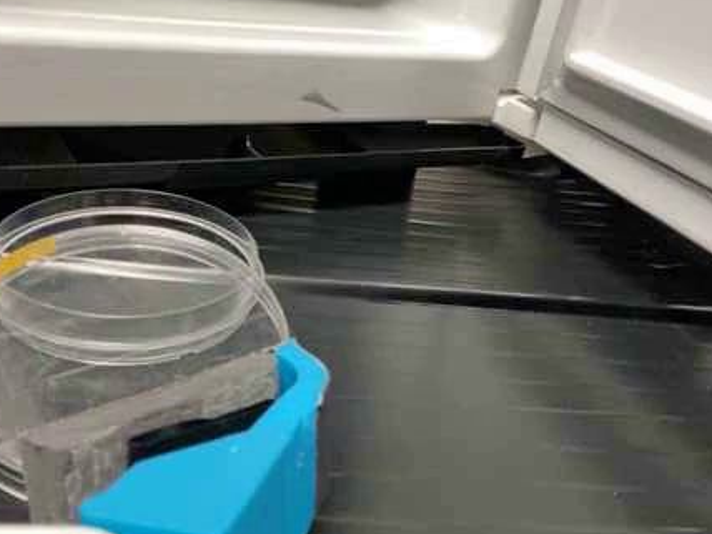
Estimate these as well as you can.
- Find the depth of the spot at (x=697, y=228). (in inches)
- Roughly 11.2 inches from the viewpoint.
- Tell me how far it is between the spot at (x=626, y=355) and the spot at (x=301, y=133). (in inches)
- ~7.2 inches
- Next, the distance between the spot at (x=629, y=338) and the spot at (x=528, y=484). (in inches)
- About 4.3 inches apart.
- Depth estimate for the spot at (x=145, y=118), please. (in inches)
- About 12.6 inches from the camera.
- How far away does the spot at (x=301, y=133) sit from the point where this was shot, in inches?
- 14.7 inches, roughly.
